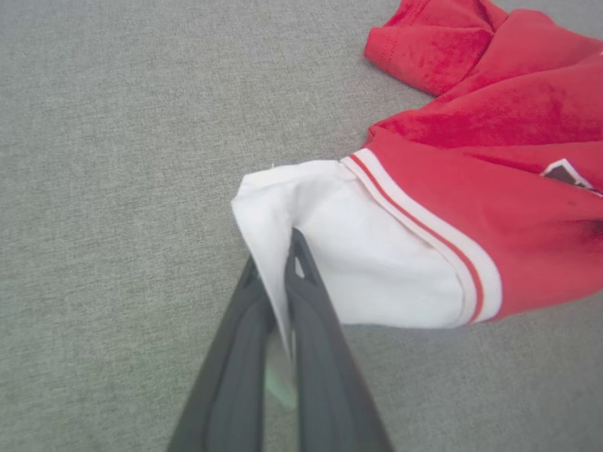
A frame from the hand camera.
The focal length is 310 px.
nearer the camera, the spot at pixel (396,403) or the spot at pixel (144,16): the spot at pixel (396,403)
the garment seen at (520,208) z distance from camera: 5.5 inches
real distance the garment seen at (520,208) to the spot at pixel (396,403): 4.3 inches
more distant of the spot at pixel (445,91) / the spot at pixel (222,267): the spot at pixel (445,91)
